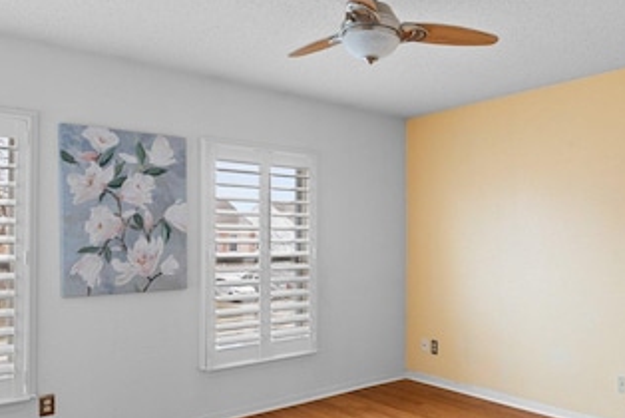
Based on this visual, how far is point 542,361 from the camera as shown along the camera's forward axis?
4012 mm

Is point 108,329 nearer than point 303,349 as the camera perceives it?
Yes

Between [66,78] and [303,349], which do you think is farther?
[303,349]

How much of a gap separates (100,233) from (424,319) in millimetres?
2922

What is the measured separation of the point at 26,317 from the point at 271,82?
2.22 meters

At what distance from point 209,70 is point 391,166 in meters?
1.98

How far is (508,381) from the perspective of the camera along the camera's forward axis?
4241 millimetres

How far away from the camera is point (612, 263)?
3642 mm

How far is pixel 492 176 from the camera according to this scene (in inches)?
176

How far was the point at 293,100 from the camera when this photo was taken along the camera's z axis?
14.7ft

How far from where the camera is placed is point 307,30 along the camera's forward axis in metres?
3.14

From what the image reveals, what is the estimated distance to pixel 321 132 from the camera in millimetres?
4626

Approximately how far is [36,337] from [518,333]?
3.36 metres

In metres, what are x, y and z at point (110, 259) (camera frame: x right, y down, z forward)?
(-1.26, 0.33, 3.53)

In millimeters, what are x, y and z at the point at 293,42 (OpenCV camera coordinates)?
(-102, -966, 3323)

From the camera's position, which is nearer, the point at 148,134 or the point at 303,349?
the point at 148,134

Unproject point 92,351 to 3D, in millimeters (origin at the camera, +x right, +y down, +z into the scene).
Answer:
(-1353, 891, 3459)

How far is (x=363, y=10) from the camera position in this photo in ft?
7.34

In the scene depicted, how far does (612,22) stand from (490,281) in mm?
2210

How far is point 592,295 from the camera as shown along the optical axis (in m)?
3.75

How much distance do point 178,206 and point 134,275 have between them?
540 millimetres
